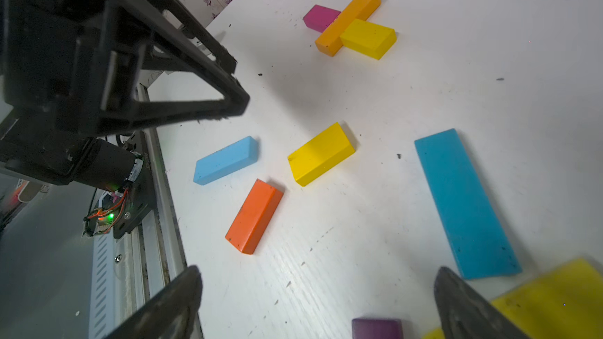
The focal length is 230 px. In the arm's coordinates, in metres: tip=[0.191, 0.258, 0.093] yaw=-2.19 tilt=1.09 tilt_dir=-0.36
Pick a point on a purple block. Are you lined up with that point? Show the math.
Purple block: pixel (377, 336)
Where the gripper would land if it went straight down: (369, 291)
Offset right in the image ≈ 0.005 m
Offset up in the image ≈ -0.023 m
Image right, in the arm's axes = (cos(yaw), sin(yaw)) = (cos(-2.19), sin(-2.19)) = (-0.580, -0.814)
Image up, in the arm's axes = (-sin(yaw), cos(yaw)) = (0.814, -0.580)
Move = offset right × image right + offset up × image up = 0.005 × (-0.580, -0.814) + (-0.023) × (0.814, -0.580) = (-0.022, 0.009) m
New position = tip + move = (0.191, 0.258) + (-0.022, 0.009) = (0.169, 0.267) m
Length of the move = √((-0.022)² + 0.009²) = 0.024 m
Lined up (within 0.02 m)? 0.024 ≥ 0.02, so no
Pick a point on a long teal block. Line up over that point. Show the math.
Long teal block: pixel (464, 203)
Where the gripper would land if it went straight down: (369, 291)
Offset right in the image ≈ 0.070 m
Offset up in the image ≈ 0.044 m
Image right, in the arm's axes = (cos(yaw), sin(yaw)) = (cos(-2.19), sin(-2.19)) = (-0.580, -0.814)
Image up, in the arm's axes = (-sin(yaw), cos(yaw)) = (0.814, -0.580)
Move = offset right × image right + offset up × image up = 0.070 × (-0.580, -0.814) + 0.044 × (0.814, -0.580) = (-0.005, -0.083) m
New position = tip + move = (0.191, 0.258) + (-0.005, -0.083) = (0.186, 0.175) m
Length of the move = √((-0.005)² + (-0.083)²) = 0.083 m
Lined up before moving (within 0.02 m)? 0.083 ≥ 0.02, so no
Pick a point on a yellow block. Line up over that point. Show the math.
Yellow block: pixel (568, 303)
Where the gripper would land if it went straight down: (369, 291)
Offset right in the image ≈ 0.098 m
Offset up in the image ≈ -0.007 m
Image right, in the arm's axes = (cos(yaw), sin(yaw)) = (cos(-2.19), sin(-2.19)) = (-0.580, -0.814)
Image up, in the arm's axes = (-sin(yaw), cos(yaw)) = (0.814, -0.580)
Move = offset right × image right + offset up × image up = 0.098 × (-0.580, -0.814) + (-0.007) × (0.814, -0.580) = (-0.063, -0.076) m
New position = tip + move = (0.191, 0.258) + (-0.063, -0.076) = (0.128, 0.182) m
Length of the move = √((-0.063)² + (-0.076)²) = 0.099 m
Lined up before moving (within 0.02 m)? 0.099 ≥ 0.02, so no
